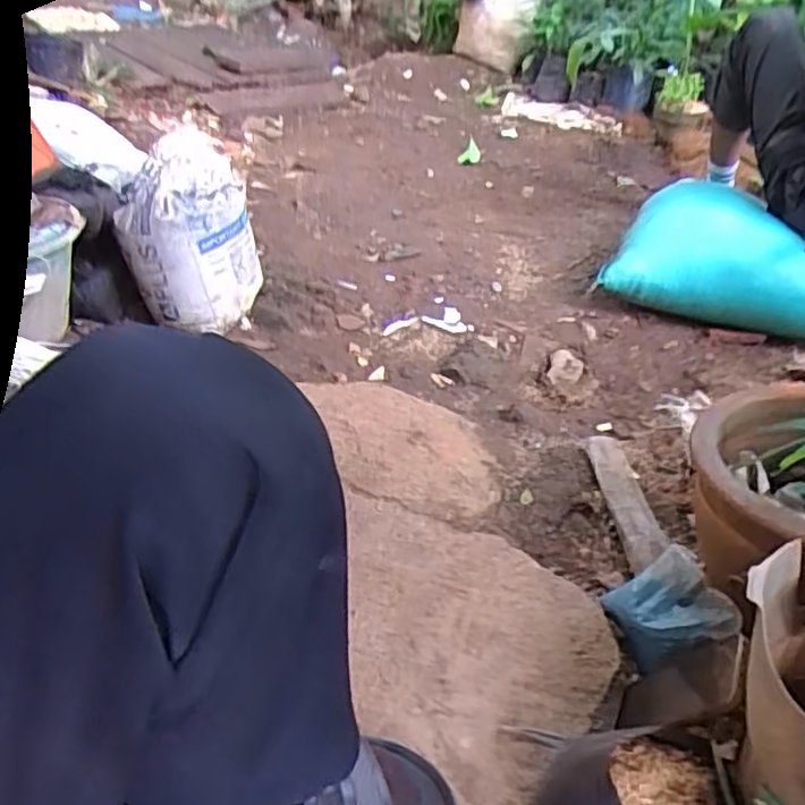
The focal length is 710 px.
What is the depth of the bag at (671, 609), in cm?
83.1
